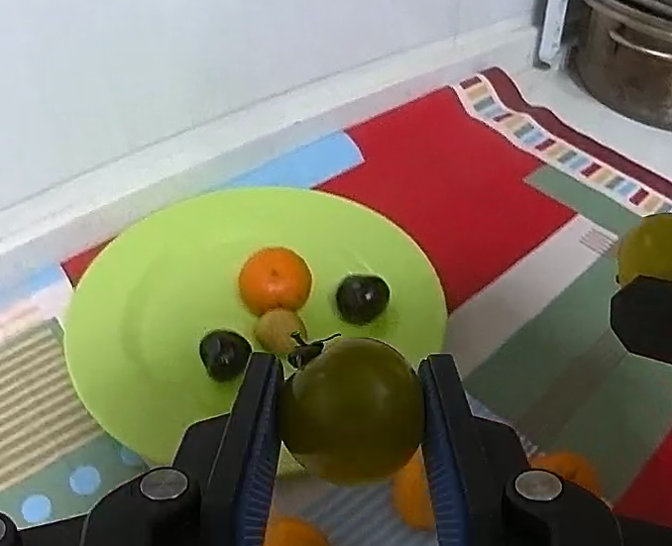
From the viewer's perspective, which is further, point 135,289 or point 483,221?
point 483,221

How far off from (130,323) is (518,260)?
25.3cm

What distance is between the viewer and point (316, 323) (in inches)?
13.92

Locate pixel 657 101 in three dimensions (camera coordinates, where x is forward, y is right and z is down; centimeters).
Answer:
(51.5, 31.3, -16.1)

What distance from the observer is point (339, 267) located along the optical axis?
38.2 centimetres

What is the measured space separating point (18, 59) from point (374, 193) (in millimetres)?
266

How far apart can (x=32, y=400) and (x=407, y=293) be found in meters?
0.23

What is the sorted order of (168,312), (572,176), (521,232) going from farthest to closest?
(572,176), (521,232), (168,312)

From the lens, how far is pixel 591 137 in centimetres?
51.7

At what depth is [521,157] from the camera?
19.25 inches

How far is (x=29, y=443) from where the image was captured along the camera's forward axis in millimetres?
293

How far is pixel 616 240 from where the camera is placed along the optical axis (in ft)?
1.36

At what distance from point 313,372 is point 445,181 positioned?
0.37m

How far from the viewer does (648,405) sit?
1.019ft

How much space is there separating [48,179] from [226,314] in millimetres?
144

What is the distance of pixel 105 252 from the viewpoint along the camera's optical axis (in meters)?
0.37

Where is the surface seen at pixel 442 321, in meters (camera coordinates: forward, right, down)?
(0.337, 0.059, 0.028)

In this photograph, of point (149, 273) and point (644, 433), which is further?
point (149, 273)

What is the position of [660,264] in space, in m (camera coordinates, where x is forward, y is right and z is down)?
(0.137, 0.081, -0.001)

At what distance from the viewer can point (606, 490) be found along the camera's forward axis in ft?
0.90

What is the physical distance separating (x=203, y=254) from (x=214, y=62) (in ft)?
0.42

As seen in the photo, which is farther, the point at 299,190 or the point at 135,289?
the point at 299,190

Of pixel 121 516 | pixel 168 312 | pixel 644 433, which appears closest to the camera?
pixel 121 516
